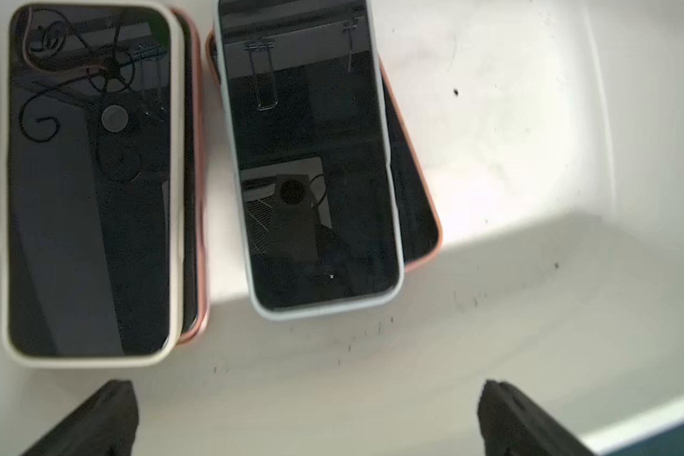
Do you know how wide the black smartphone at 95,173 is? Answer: About 7.3 cm
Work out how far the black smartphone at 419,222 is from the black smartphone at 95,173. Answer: About 14.8 cm
